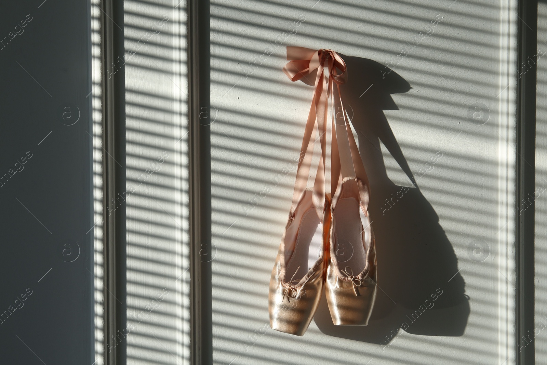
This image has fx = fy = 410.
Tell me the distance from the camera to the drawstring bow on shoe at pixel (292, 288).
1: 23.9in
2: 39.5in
1: 23.9in

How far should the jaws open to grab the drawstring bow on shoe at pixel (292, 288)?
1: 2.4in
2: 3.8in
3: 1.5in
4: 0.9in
3: 1.5in

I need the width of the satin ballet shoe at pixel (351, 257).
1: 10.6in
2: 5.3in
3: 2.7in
3: 2.7in

